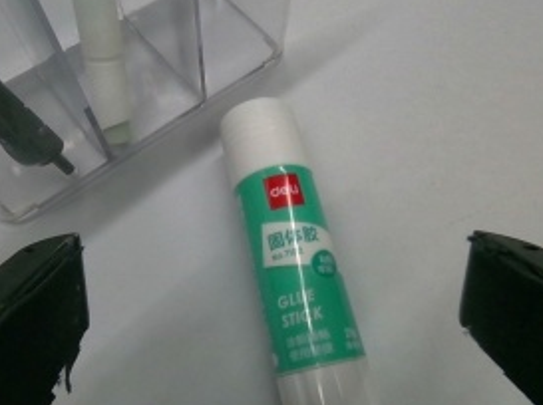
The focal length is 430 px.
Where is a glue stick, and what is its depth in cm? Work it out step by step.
Location: (295, 286)
Opposite edges: (254, 273), (334, 255)
Size in the image = sqrt((334 - 254)^2 + (273 - 255)^2) = 82 px
Real size: about 2.3 cm
Distance = focal length * real size / size in the image = 430 * 2.3 / 82 = 12.1 cm
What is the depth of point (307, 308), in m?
0.112
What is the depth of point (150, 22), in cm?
18.2
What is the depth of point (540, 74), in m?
0.172
